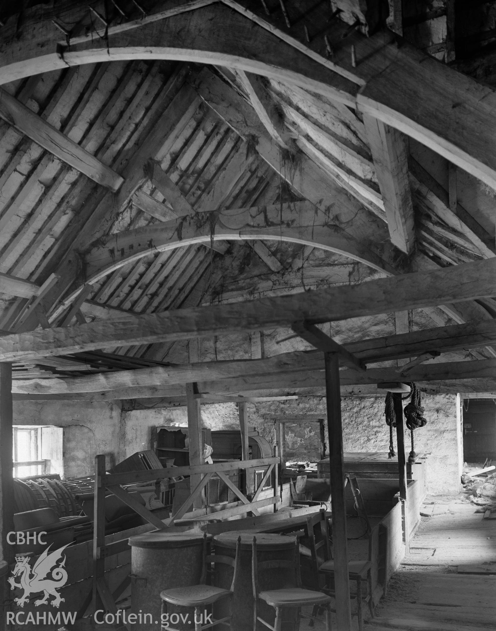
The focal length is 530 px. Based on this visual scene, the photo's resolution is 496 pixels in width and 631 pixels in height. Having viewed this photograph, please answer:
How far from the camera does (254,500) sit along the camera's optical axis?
8227 mm

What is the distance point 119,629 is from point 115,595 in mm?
686

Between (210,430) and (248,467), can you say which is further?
(210,430)

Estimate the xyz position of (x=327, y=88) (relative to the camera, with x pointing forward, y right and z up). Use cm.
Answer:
(273, 41, 117)

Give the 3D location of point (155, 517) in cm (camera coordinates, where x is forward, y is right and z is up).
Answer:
(568, -100, -218)

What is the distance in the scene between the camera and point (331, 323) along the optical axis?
12.6 m

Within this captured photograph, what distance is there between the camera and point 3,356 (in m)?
4.43

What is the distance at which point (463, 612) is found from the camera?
5.37 metres

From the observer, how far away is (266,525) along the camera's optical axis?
5934mm

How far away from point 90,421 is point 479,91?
12729mm

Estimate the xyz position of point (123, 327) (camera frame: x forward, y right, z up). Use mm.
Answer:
(3793, -892, -85)

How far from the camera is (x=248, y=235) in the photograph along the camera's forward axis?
23.4 feet

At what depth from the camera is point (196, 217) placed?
7297 millimetres

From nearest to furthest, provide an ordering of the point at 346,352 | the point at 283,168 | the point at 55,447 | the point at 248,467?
the point at 346,352, the point at 283,168, the point at 248,467, the point at 55,447

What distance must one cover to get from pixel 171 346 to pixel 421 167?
11462mm

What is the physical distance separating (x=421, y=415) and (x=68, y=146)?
21.1 ft

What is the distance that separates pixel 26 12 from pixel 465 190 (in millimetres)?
3529

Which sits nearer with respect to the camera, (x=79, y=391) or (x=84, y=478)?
(x=79, y=391)

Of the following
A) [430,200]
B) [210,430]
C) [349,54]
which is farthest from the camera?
[210,430]

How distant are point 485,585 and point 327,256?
806 cm

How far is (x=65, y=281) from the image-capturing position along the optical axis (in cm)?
845

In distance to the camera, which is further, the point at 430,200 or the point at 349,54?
the point at 430,200

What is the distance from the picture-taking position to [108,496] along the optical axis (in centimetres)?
714
